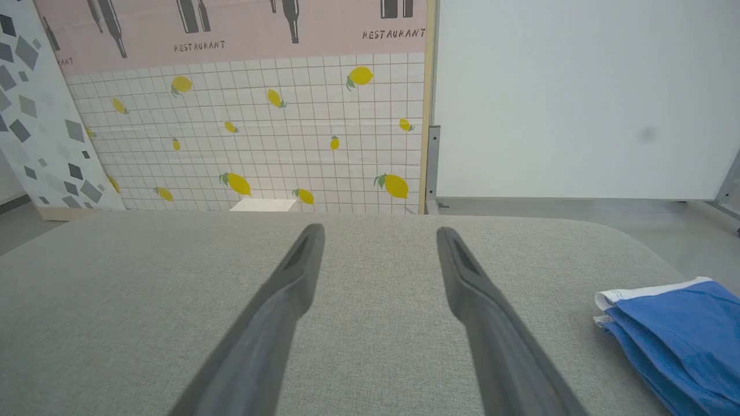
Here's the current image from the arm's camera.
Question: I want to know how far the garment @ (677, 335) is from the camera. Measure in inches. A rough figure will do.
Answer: 9

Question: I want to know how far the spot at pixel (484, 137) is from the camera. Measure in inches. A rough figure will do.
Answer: 40

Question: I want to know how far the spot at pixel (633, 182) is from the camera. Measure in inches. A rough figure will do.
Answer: 40

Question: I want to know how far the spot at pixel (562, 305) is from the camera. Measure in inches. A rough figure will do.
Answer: 12

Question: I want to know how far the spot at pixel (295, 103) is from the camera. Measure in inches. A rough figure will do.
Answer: 36

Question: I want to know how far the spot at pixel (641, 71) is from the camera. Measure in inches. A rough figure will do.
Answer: 34

